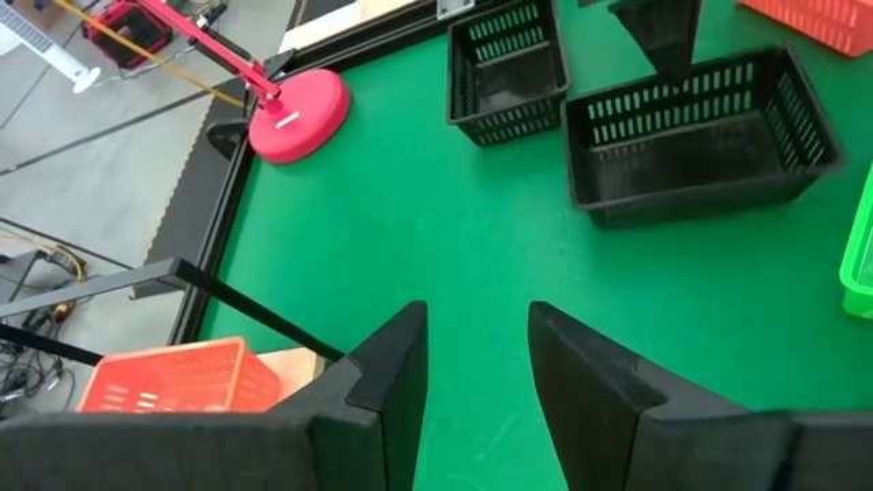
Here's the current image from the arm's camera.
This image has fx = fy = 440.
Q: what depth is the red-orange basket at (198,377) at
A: ~34.4cm.
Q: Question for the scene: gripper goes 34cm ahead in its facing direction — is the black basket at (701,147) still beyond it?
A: No.
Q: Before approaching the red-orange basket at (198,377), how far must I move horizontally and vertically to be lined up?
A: Left by 20.1cm; down by 15.6cm.
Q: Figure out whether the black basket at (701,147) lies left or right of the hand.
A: Right.
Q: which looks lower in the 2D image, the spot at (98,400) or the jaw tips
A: The spot at (98,400).
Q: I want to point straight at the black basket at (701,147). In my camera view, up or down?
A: Up.
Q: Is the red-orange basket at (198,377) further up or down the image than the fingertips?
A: Down.
